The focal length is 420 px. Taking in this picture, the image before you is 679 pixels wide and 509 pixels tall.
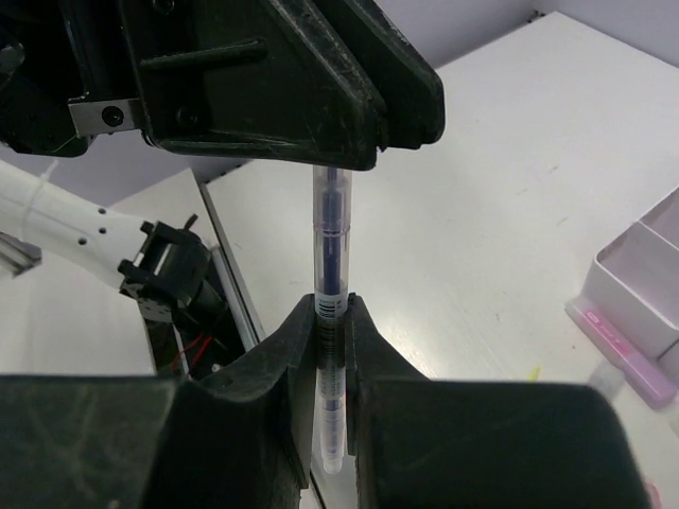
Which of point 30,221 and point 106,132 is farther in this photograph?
point 30,221

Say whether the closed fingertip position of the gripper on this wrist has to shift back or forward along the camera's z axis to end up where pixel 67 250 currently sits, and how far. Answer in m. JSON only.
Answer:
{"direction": "forward", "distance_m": 0.234}

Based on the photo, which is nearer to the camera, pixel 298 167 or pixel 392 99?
pixel 392 99

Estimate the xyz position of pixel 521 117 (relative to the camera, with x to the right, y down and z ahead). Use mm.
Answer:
(256, -199, 614)

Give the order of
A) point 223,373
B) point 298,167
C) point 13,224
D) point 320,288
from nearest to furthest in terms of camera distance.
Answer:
1. point 223,373
2. point 320,288
3. point 13,224
4. point 298,167

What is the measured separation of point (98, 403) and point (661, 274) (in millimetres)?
468

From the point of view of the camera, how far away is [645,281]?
0.404 meters

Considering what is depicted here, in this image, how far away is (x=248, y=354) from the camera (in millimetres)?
91

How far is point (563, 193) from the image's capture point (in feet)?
1.713

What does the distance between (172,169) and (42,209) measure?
34.2cm

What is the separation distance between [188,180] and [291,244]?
0.244 metres

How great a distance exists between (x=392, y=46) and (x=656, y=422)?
430 millimetres

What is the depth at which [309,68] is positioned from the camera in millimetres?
82

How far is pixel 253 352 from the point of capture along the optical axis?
0.302 ft

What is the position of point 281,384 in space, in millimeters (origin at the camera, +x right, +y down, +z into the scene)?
(-12, 23, 73)

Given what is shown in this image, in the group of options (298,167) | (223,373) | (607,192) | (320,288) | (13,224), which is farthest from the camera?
(298,167)

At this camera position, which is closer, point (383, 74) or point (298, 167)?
point (383, 74)

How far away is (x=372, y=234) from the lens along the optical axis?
0.551m

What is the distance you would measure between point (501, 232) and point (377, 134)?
464 millimetres

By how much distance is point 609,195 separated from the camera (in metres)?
0.505

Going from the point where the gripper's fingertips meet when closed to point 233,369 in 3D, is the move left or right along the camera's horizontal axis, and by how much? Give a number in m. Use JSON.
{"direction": "left", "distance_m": 0.017}

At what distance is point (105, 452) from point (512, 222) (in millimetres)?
535

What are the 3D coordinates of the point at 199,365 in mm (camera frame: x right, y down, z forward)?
(-174, 133, 485)

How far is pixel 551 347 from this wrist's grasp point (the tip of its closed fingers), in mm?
353

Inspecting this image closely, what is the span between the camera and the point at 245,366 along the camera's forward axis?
8.3 centimetres

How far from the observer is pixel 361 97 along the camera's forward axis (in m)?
0.077

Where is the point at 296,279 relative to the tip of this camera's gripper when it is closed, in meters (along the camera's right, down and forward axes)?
(-0.061, 0.017, 0.387)
